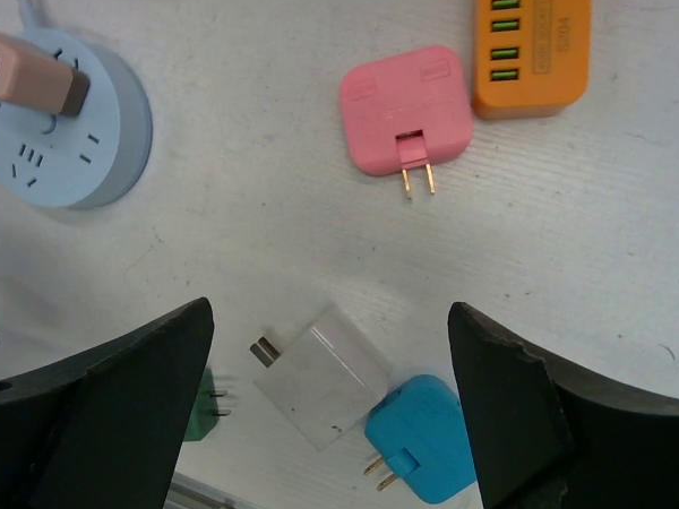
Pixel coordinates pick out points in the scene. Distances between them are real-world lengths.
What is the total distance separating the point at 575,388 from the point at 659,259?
0.651 ft

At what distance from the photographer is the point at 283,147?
0.261m

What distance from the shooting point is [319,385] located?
9.62 inches

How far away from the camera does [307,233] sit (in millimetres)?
265

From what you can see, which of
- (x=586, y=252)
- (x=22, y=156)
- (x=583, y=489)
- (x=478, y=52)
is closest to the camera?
(x=583, y=489)

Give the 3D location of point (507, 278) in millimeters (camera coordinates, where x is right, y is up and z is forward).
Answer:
(94, -14, 244)

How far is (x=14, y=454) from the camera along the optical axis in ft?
0.205

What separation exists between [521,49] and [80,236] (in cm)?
28.5

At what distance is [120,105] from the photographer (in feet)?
0.817

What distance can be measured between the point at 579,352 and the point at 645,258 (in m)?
0.061

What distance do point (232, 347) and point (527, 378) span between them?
22.8 centimetres

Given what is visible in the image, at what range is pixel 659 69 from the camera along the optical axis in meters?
0.217

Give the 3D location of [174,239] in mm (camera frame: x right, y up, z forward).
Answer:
(-104, 10, 283)

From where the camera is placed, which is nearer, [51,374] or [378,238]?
[51,374]

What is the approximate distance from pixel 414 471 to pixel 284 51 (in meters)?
0.253

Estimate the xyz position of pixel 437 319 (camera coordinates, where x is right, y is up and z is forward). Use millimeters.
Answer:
(57, -38, 255)

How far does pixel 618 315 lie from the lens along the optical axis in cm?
23.5

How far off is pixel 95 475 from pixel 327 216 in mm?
194

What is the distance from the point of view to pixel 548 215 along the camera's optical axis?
0.775ft

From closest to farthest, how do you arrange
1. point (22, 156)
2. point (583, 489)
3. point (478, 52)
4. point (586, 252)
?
point (583, 489) < point (478, 52) < point (586, 252) < point (22, 156)

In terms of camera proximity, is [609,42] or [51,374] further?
[609,42]

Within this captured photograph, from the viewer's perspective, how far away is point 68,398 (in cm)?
7.4
